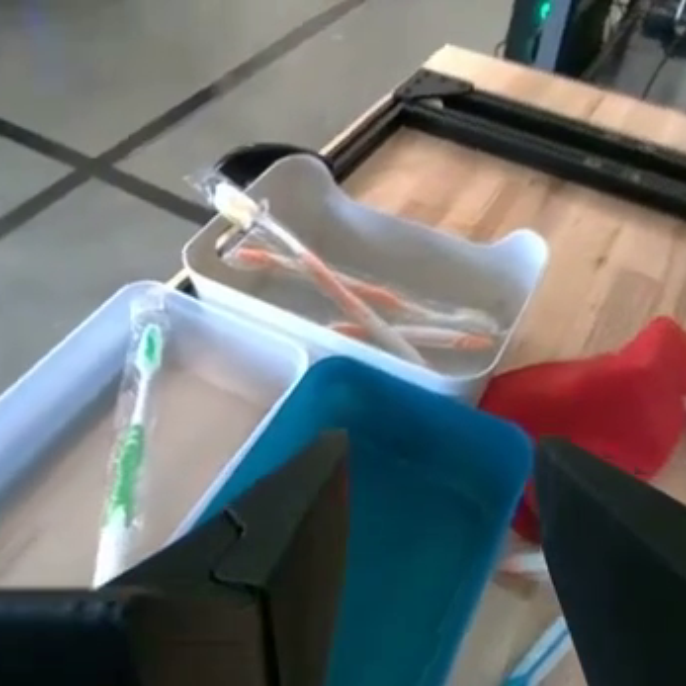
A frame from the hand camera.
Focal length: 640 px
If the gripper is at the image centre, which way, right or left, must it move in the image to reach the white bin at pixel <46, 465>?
Left

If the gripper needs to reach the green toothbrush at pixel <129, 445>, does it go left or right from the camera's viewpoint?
Left

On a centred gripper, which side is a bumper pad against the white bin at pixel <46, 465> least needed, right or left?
Right

